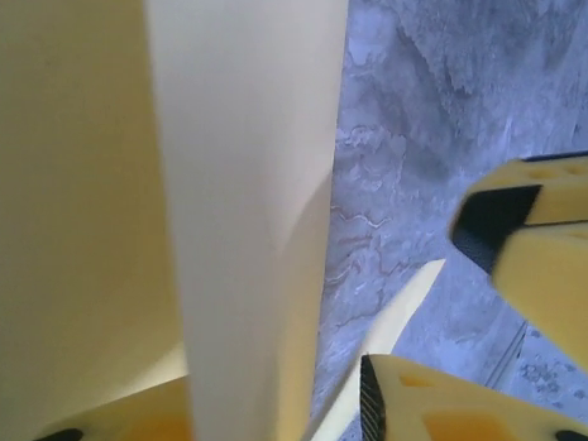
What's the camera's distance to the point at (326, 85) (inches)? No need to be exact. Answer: 5 inches.
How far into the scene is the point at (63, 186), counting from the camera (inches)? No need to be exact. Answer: 3 inches.
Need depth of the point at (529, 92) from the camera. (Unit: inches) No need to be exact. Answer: 11 inches.
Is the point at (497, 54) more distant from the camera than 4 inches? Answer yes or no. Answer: Yes.
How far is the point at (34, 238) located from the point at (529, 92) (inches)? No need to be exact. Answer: 11 inches.
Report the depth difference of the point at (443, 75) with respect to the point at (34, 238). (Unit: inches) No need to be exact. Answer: 4 inches.
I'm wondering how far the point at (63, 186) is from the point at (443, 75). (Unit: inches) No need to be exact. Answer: 6 inches.
